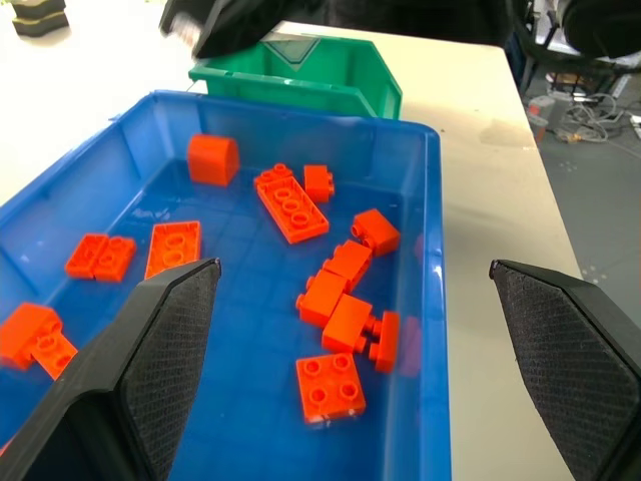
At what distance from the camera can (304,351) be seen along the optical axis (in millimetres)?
212

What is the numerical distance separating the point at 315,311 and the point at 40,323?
14.3 centimetres

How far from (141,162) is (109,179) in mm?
38

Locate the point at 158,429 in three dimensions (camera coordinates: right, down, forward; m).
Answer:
(-0.027, 0.031, 0.065)

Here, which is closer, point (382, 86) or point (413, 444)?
point (413, 444)

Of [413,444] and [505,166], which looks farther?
[505,166]

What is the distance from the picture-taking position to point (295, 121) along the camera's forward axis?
11.79 inches

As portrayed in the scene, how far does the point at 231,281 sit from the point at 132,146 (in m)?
0.134

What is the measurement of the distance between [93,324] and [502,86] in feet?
1.811

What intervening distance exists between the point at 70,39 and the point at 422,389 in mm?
672

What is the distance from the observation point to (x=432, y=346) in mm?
161

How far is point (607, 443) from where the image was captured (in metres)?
0.060

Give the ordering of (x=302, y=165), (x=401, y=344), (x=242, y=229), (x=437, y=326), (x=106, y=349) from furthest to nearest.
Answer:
(x=302, y=165), (x=242, y=229), (x=401, y=344), (x=437, y=326), (x=106, y=349)

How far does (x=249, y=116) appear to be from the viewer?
0.304 m

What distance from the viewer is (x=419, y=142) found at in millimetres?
291

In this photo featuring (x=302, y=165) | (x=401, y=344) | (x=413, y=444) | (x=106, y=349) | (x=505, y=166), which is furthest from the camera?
(x=505, y=166)

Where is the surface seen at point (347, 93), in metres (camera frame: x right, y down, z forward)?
(0.019, -0.111, 0.290)

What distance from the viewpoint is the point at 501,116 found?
463 millimetres

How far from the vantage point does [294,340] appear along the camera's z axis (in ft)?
0.712

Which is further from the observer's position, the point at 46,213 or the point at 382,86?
the point at 382,86

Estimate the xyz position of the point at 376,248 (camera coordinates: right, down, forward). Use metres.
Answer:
(0.036, 0.003, 0.259)

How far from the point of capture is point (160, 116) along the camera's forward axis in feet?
1.026
